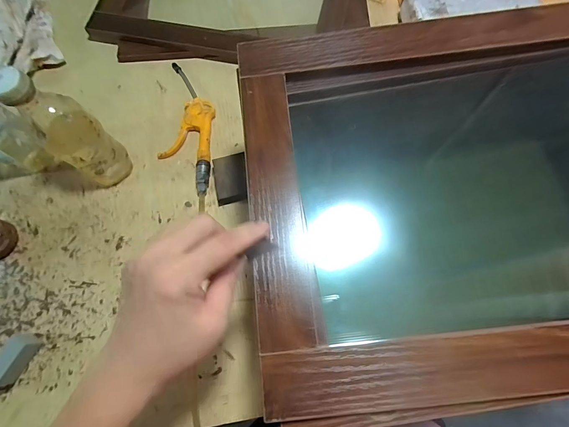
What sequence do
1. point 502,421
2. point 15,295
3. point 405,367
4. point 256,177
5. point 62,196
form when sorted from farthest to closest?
point 502,421 > point 62,196 > point 15,295 > point 256,177 > point 405,367

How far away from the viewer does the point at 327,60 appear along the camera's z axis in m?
0.323

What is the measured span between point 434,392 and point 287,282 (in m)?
0.133

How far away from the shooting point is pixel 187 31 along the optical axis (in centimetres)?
58.2

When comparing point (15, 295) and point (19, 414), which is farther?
point (15, 295)

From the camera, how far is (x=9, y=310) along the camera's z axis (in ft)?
1.549

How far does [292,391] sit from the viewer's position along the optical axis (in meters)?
0.234

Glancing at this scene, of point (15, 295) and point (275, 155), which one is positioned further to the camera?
point (15, 295)

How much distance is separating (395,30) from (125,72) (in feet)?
1.636

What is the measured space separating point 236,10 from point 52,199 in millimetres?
488

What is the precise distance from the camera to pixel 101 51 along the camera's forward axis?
606mm

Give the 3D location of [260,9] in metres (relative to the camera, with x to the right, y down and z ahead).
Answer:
(-0.048, -0.402, 0.627)

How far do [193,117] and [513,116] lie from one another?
496 millimetres

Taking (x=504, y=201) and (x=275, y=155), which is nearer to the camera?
(x=275, y=155)

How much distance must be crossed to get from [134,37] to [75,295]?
0.476m

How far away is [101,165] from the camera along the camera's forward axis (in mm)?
472

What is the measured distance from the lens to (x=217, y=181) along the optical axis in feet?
1.659

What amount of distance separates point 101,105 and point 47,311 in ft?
1.163

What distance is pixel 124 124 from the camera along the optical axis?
0.565 metres

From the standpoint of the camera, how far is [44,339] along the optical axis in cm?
45.7

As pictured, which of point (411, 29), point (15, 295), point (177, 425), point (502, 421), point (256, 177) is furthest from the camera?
point (502, 421)

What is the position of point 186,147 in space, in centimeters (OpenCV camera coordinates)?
(-16.7, -11.4, 54.4)

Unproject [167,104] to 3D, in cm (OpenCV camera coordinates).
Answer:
(-21.2, -19.7, 57.7)
